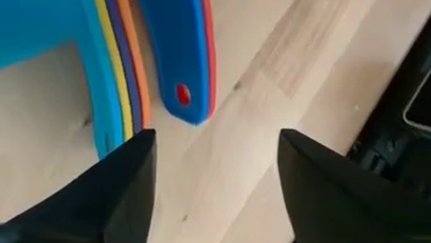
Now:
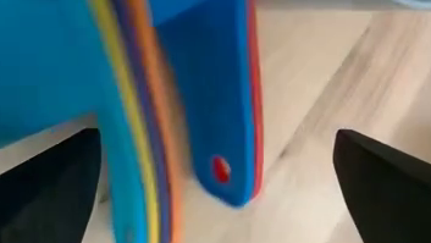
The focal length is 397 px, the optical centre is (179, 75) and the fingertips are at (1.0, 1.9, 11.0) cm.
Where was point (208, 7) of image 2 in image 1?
out of view
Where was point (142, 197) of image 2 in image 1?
[119, 112]
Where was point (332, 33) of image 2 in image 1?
out of view
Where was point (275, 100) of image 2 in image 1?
[230, 40]
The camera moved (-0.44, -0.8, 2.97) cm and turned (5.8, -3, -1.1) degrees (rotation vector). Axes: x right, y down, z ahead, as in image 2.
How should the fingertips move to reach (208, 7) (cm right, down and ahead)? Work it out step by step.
Match in image 1: out of view, so can't triangulate
Depth ≈ 10.4 cm
Right of the camera = (x - centre x) × depth / focal length = (208 - 179) × 10.4 / 397 = 0.8 cm
Down from the camera = (y - centre y) × depth / focal length = (7 - 75) × 10.4 / 397 = -1.8 cm
Offset = (right, down, depth) - fingertips = (0.8, -1.8, 10.4) - (1.0, 1.9, 11.0) = (-0.2, -3.7, -0.6) cm
Would closing now pinch that exact spot? no
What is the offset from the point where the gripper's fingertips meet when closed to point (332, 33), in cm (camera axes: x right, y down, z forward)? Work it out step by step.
Match in image 1: out of view, so can't triangulate
Depth ≈ 17.7 cm
Right of the camera = (x - centre x) × depth / focal length = (332 - 179) × 17.7 / 397 = 6.8 cm
Down from the camera = (y - centre y) × depth / focal length = (33 - 75) × 17.7 / 397 = -1.9 cm
Offset = (right, down, depth) - fingertips = (6.8, -1.9, 17.7) - (1.0, 1.9, 11.0) = (5.8, -3.8, 6.7) cm
Would closing now pinch that exact spot? no
